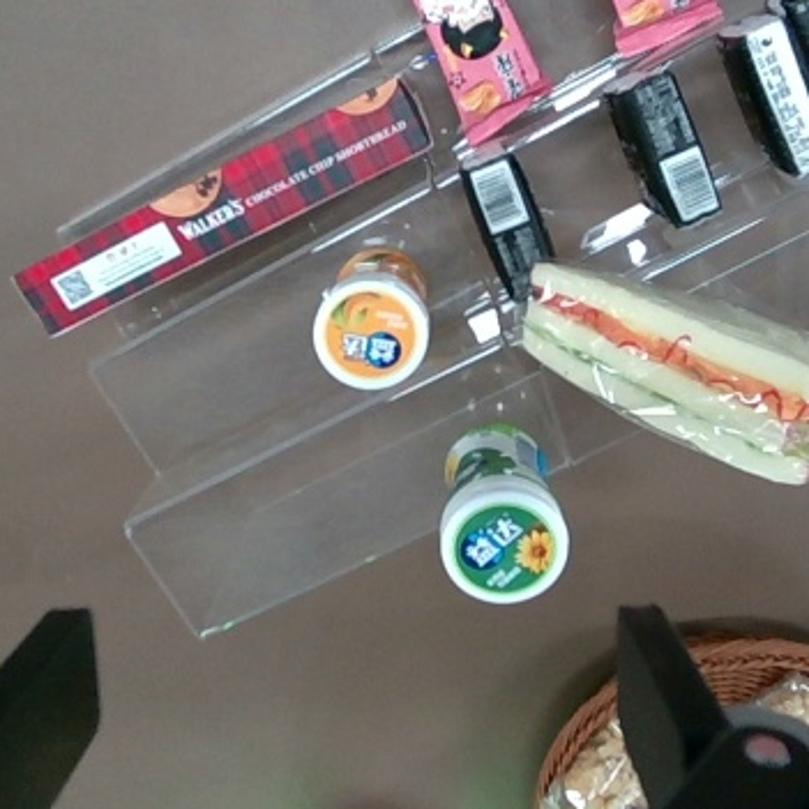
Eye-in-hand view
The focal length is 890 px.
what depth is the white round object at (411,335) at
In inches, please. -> 16.6 inches
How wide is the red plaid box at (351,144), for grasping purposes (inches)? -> 1.6 inches
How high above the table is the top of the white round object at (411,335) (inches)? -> 6.7 inches
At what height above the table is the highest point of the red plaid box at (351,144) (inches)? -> 4.4 inches
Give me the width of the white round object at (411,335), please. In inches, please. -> 2.2 inches
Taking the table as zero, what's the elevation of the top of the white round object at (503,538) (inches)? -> 9.1 inches
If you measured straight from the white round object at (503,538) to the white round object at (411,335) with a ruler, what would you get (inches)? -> 4.1 inches
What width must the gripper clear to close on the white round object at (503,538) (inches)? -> 2.1 inches
